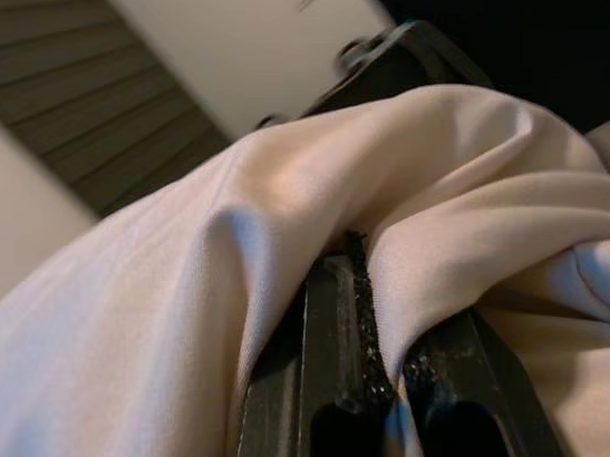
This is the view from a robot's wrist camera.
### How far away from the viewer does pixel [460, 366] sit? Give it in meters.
0.061 m

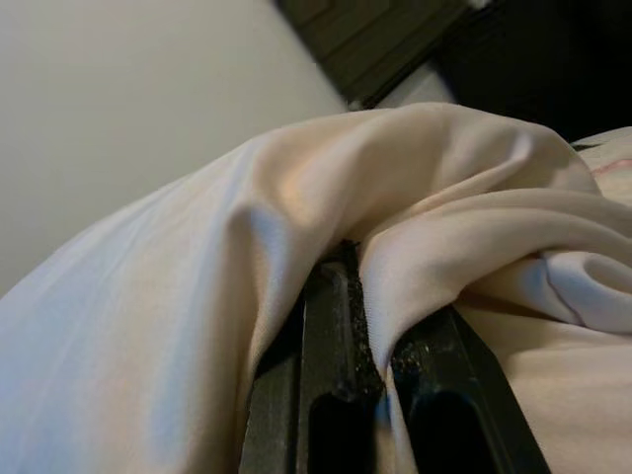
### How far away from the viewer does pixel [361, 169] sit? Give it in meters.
0.096 m

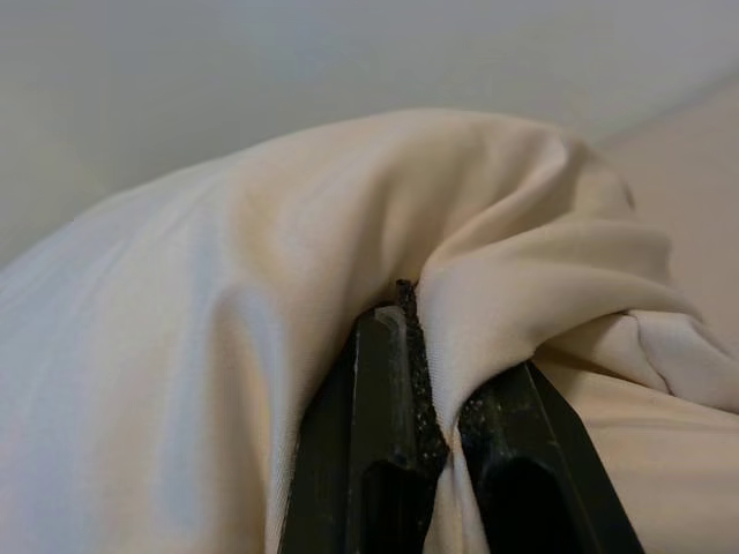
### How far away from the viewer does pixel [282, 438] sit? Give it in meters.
0.066 m

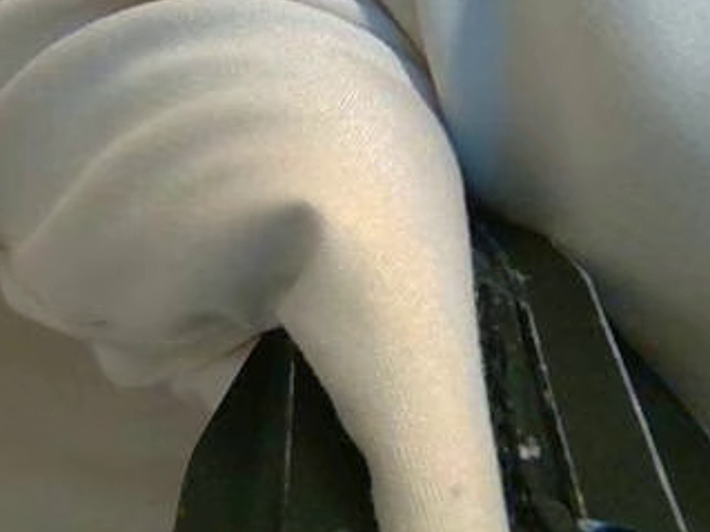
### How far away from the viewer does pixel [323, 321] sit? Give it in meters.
0.064 m

